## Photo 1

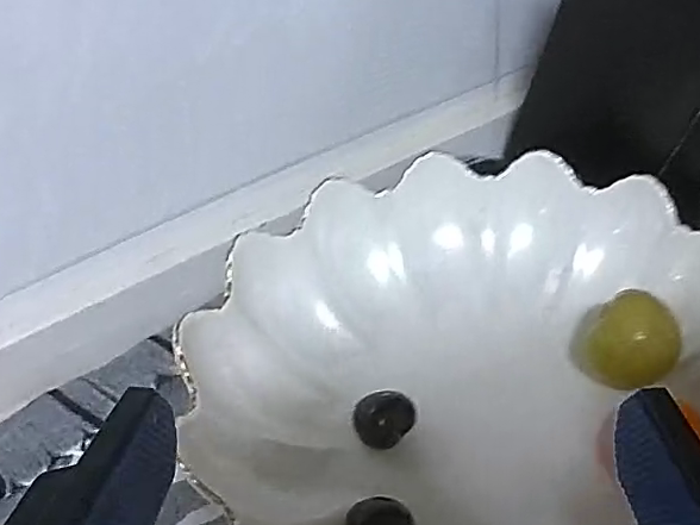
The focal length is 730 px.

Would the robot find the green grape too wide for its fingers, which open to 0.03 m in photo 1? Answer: Yes
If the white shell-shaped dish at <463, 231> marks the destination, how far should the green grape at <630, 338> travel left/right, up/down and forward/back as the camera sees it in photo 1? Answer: Left by 0.07 m, then up by 0.05 m, then forward by 0.09 m
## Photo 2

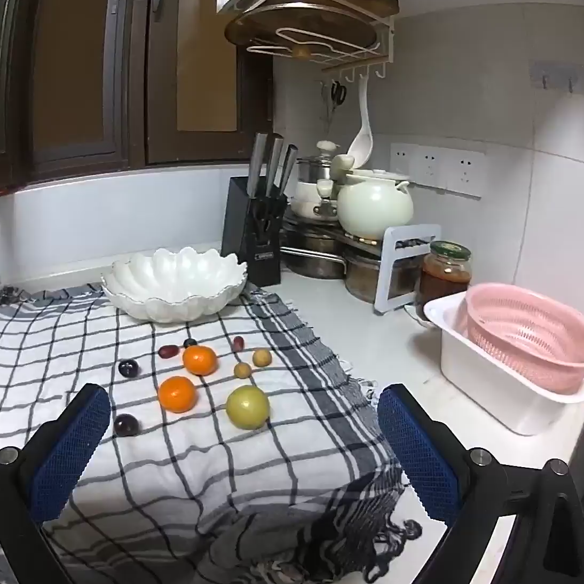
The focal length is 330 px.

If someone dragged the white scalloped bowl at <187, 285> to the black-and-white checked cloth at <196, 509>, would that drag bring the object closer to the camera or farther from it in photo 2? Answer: Closer
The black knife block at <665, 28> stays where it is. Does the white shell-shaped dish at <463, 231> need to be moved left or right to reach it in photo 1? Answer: Right
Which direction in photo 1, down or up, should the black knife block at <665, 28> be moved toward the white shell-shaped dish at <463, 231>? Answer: Down
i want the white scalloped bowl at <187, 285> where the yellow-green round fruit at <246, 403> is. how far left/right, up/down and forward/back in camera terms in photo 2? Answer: Right by 0.13 m, then down by 0.13 m, then back by 0.37 m
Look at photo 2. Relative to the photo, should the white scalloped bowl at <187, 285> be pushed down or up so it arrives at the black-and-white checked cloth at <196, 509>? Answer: Down
